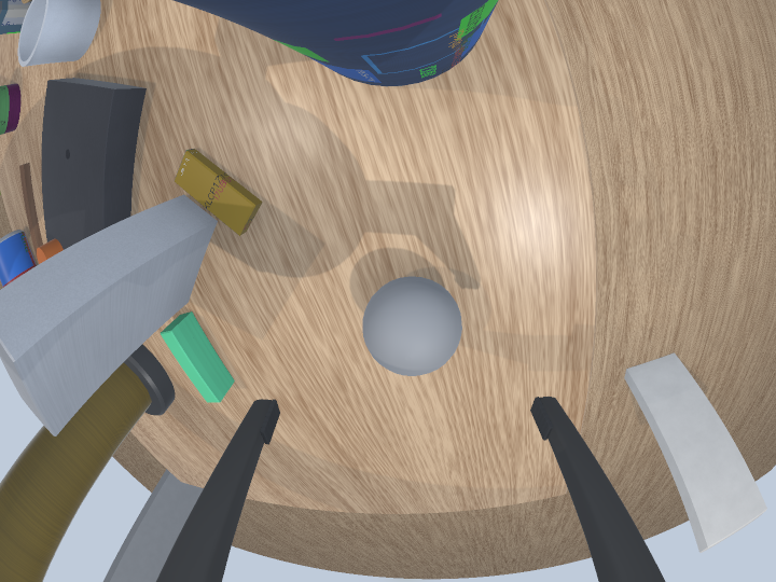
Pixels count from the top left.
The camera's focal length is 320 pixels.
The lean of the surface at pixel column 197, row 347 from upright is 0°.
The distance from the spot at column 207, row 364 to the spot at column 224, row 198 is 4.5 inches.
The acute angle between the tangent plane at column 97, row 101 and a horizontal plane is 0°.
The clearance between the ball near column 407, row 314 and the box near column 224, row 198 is 2.7 inches.
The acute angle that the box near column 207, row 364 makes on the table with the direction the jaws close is 74°.
